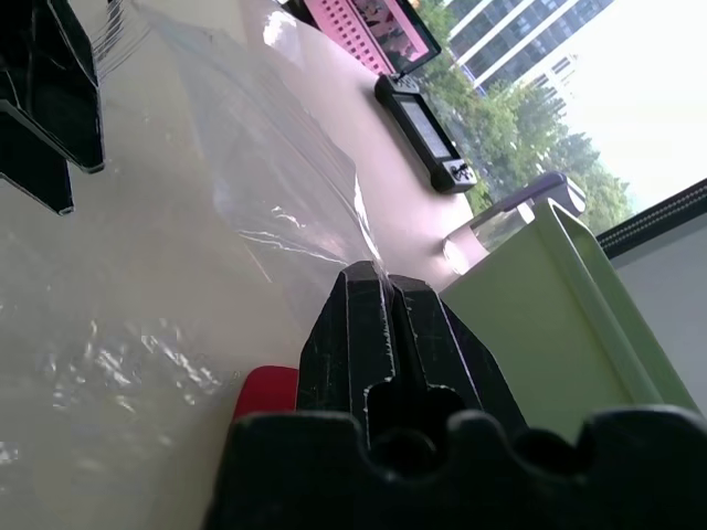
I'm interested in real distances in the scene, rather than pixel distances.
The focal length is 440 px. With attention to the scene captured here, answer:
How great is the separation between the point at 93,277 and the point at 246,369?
82mm

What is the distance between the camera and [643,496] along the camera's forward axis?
4.4 cm

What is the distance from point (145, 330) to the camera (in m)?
0.194

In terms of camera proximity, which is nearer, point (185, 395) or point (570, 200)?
point (185, 395)

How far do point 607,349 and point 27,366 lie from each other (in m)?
0.281

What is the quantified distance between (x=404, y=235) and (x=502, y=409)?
0.394m

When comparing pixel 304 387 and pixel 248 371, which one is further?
pixel 248 371

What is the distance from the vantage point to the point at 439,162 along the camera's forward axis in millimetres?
580

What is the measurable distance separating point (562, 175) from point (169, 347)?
38.7cm

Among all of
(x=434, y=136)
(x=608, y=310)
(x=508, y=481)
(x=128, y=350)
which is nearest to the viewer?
(x=508, y=481)

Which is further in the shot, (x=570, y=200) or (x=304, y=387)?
(x=570, y=200)

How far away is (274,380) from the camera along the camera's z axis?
207 mm

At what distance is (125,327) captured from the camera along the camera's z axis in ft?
0.617

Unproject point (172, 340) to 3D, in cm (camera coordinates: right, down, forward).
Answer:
(-8.0, 3.6, 20.0)

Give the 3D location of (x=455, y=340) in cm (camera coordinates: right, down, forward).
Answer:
(1.7, 1.3, 7.0)

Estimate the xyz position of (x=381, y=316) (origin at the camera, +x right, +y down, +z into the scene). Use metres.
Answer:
(0.006, 0.009, 0.073)

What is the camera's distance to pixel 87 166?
0.120m

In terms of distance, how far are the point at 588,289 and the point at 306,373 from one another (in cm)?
24.4

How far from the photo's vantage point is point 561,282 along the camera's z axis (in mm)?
272

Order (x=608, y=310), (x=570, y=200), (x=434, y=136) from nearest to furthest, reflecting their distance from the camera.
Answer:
1. (x=608, y=310)
2. (x=570, y=200)
3. (x=434, y=136)

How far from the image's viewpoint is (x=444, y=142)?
617 millimetres

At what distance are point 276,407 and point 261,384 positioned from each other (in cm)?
1.3

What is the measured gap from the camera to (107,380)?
0.563 ft
